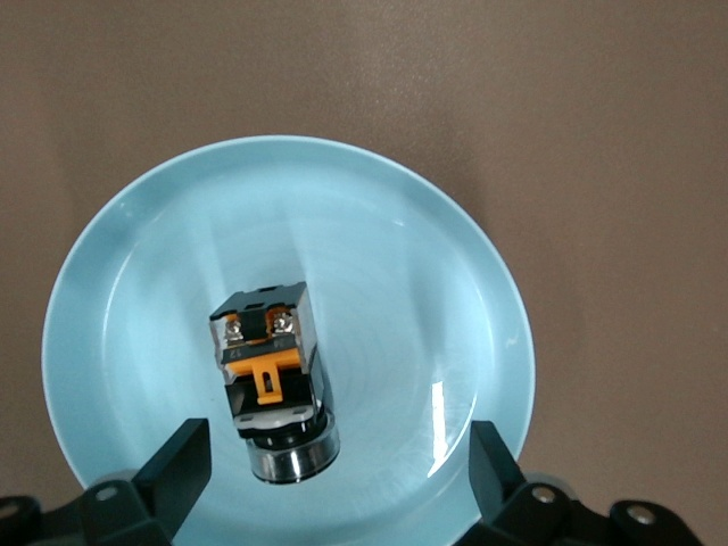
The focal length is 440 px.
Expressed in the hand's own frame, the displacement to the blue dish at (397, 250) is 2.2 centimeters to the right, 7.2 centimeters up and 1.6 centimeters forward.
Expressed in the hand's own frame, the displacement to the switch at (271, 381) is 2.2 centimeters to the left, 2.8 centimeters up and 1.2 centimeters back.
